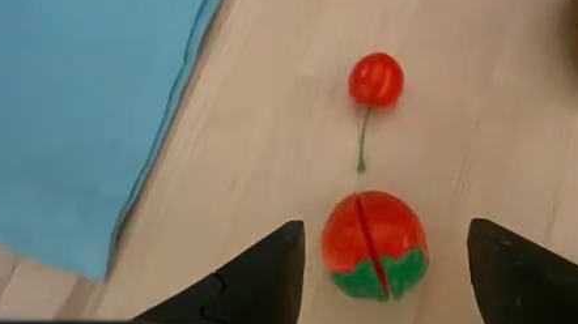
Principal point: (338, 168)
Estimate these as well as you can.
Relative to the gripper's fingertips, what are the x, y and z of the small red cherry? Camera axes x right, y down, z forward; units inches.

(0.3, -2.3, 3.2)

